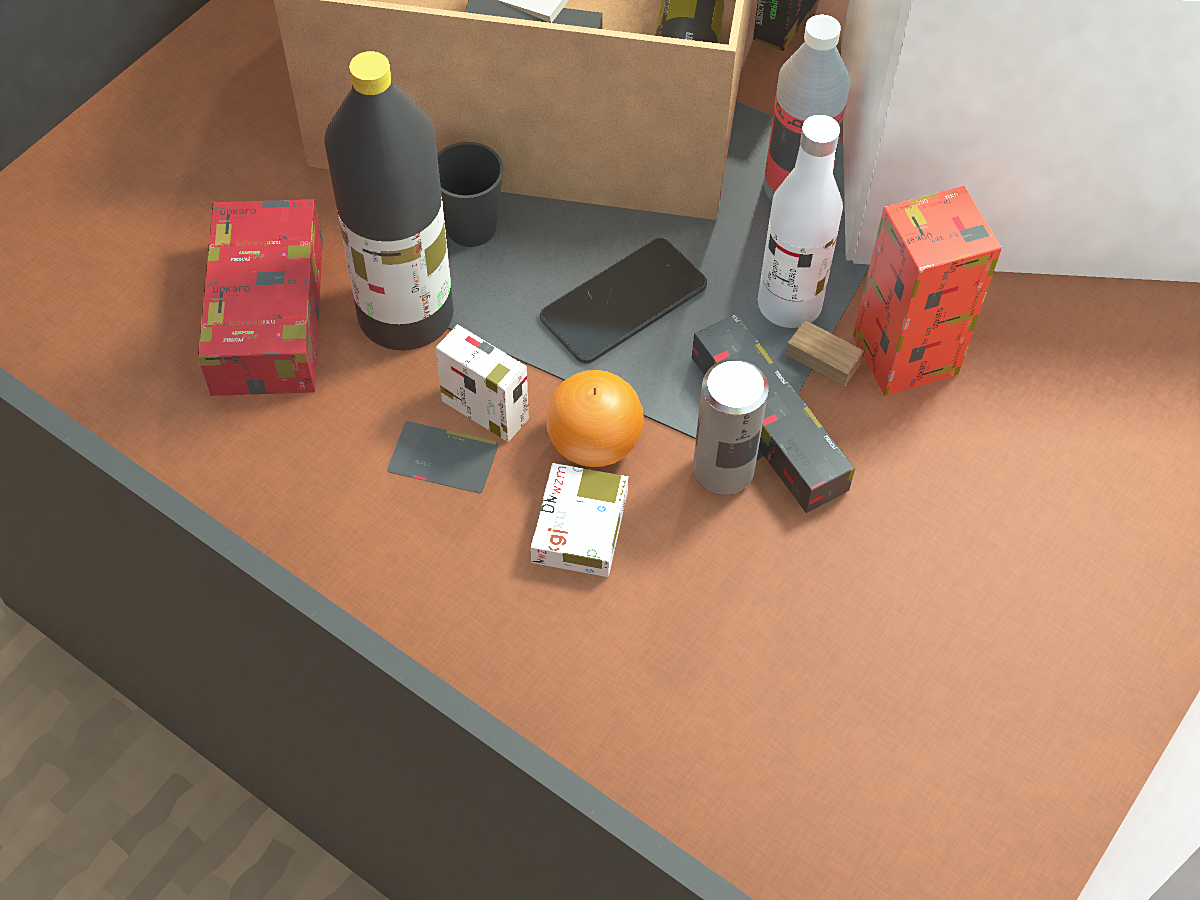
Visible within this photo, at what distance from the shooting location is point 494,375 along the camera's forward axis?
4.574 ft

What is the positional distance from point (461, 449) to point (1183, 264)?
68.5 cm

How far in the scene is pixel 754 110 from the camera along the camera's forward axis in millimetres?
1664

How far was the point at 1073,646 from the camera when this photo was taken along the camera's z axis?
136.0 cm

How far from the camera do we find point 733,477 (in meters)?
1.400

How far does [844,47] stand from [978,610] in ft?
2.036

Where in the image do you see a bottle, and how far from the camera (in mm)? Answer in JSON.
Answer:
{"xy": [390, 209], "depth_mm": 1340}

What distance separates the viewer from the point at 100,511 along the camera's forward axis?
1.394 metres

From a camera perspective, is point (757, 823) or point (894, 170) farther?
point (894, 170)

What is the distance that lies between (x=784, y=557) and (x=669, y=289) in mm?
288

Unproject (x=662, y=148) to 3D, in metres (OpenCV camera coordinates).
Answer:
(0.057, -0.274, 1.517)

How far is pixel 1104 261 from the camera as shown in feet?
5.048

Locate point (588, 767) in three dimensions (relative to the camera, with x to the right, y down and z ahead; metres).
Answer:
(-0.009, 0.248, 1.301)

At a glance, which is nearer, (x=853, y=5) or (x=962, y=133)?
(x=962, y=133)

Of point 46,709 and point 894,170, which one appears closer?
point 894,170

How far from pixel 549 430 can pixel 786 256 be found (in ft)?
0.837

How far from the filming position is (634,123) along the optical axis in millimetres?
1495

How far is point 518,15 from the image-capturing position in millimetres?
1602
